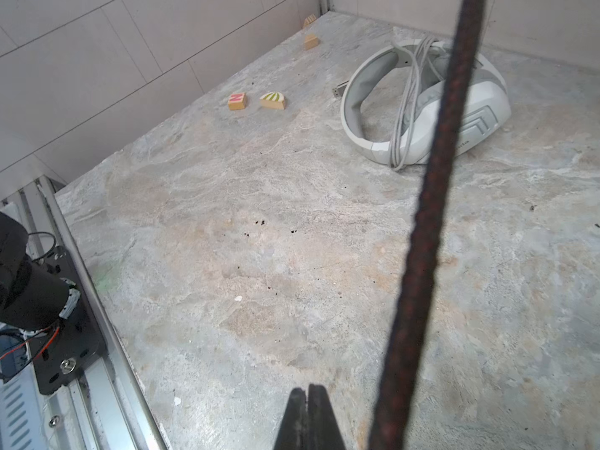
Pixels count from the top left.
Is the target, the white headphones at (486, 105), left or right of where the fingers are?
right
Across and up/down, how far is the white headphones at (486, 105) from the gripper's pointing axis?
right: 7.5 inches, up: 2.9 inches
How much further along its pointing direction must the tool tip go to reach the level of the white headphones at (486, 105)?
10.1 inches
